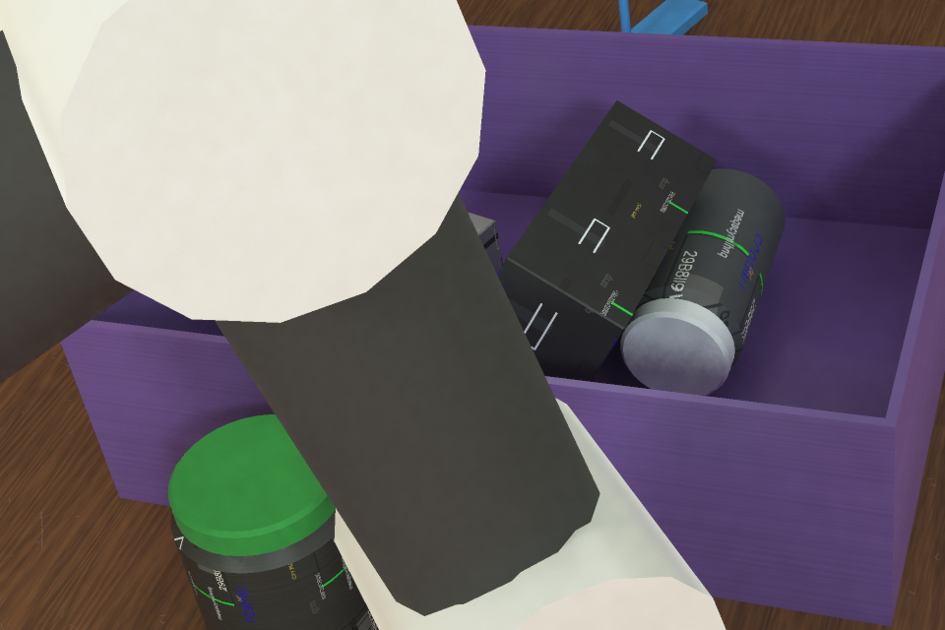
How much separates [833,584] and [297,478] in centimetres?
24.0

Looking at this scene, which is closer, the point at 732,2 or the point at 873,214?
the point at 873,214

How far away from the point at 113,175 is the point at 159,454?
49.2 cm

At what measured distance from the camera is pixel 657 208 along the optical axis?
830mm

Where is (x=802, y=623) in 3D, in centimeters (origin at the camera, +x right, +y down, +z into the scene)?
(14.8, 13.9, 74.4)

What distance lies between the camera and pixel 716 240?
0.870 meters

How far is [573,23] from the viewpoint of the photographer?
1210 millimetres

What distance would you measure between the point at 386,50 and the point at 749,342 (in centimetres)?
55.4

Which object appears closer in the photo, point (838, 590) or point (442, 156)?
point (442, 156)

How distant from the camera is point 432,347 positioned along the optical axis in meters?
0.449

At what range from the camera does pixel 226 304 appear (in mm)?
395

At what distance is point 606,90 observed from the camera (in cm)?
96.8

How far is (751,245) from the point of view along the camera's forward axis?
0.880 meters

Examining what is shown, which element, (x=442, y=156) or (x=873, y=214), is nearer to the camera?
(x=442, y=156)

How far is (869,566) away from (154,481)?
0.365 metres

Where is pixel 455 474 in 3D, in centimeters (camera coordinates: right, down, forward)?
(-0.5, 4.6, 47.6)

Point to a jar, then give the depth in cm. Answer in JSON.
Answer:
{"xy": [260, 535], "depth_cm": 69.8}

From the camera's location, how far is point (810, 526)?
2.341 ft
